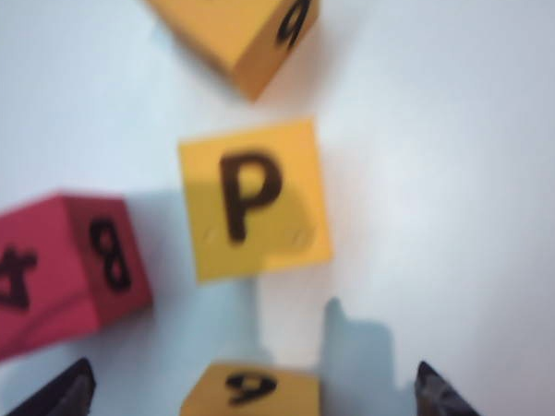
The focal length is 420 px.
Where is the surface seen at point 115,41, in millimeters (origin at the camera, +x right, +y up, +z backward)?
(-77, 80, -205)

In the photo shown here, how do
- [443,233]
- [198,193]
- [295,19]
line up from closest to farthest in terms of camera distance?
[198,193] < [295,19] < [443,233]

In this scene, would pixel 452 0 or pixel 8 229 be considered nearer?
pixel 8 229

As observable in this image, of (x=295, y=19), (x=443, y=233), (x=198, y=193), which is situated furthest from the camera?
(x=443, y=233)

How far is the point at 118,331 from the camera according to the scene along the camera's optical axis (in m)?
0.206

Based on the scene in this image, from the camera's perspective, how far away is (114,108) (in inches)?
8.11

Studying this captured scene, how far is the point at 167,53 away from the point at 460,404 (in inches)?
7.40

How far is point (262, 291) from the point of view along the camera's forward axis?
199 mm

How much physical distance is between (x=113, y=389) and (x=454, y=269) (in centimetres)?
17.2

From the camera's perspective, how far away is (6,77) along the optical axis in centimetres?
21.1

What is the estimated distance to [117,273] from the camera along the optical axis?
0.178 meters

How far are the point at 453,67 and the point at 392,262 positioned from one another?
9.4 cm

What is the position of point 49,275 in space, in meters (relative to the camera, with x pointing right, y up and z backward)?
(-0.083, -0.024, -0.156)

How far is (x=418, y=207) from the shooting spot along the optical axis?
193 millimetres

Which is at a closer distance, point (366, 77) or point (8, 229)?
point (8, 229)

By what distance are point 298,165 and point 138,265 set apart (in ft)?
0.324

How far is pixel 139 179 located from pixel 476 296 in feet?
0.550

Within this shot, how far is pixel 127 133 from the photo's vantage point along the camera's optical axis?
0.205 meters

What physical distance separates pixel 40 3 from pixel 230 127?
0.112 m

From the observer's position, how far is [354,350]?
19.5 centimetres

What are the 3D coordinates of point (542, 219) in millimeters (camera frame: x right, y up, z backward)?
(120, -5, -187)

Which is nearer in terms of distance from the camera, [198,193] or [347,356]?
[198,193]

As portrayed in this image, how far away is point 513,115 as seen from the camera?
0.188 meters
